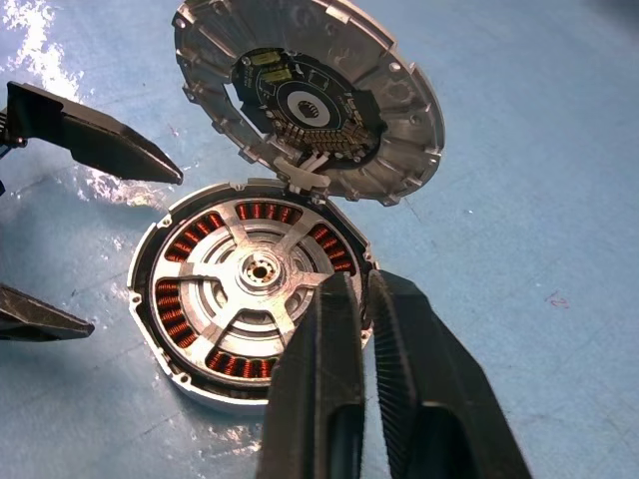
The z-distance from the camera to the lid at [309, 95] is 13.1 cm.
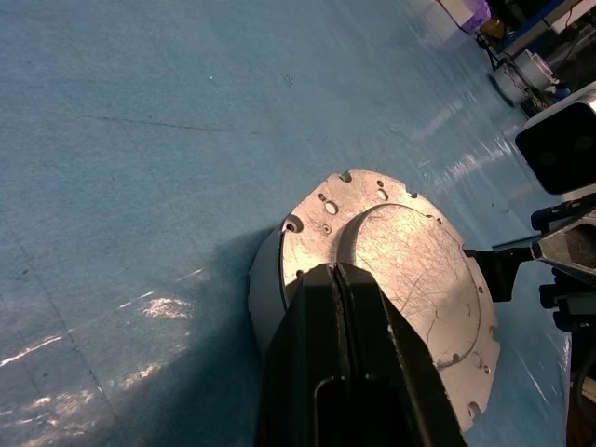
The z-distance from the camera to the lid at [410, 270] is 12.4 cm.
